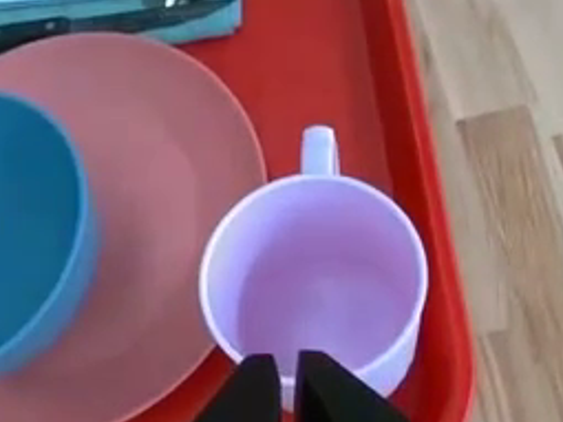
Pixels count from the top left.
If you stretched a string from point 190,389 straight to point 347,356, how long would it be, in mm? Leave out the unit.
79
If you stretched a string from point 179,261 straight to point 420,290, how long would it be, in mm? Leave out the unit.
156
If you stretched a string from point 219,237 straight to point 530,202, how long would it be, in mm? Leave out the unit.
174
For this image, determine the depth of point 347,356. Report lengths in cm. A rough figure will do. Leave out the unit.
34
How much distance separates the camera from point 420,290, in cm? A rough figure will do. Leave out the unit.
26
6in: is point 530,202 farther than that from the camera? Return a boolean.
true
